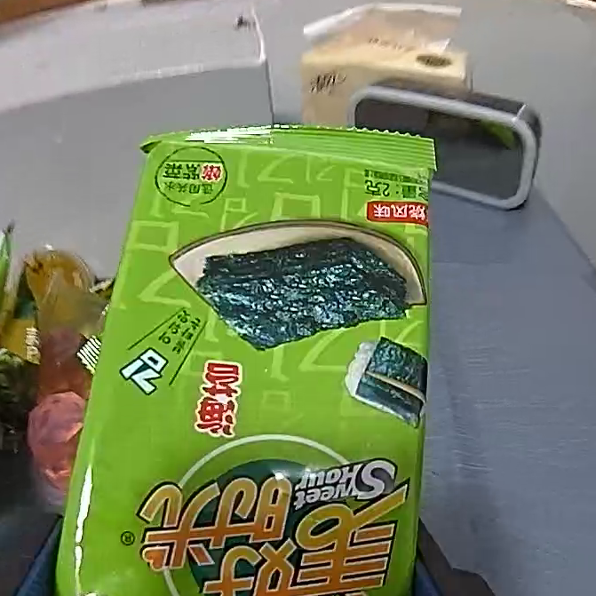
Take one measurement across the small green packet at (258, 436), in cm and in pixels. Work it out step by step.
Real span ≈ 6.6 cm
Opposite edges: (84, 426), (421, 446)
Span in the image = √((421 − 84)² + (446 − 426)²) = 338 px
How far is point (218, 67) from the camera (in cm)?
23.0
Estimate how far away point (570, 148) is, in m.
0.547
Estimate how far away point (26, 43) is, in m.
0.537
